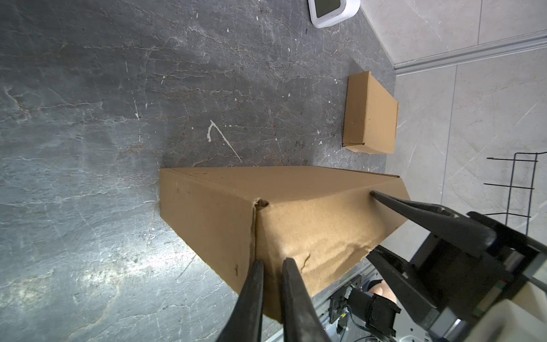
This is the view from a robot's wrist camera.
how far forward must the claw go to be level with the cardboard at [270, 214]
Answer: 0.012 m
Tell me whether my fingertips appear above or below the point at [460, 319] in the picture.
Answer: above
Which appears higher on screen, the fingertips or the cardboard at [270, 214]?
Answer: the cardboard at [270, 214]
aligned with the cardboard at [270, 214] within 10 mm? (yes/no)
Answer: no
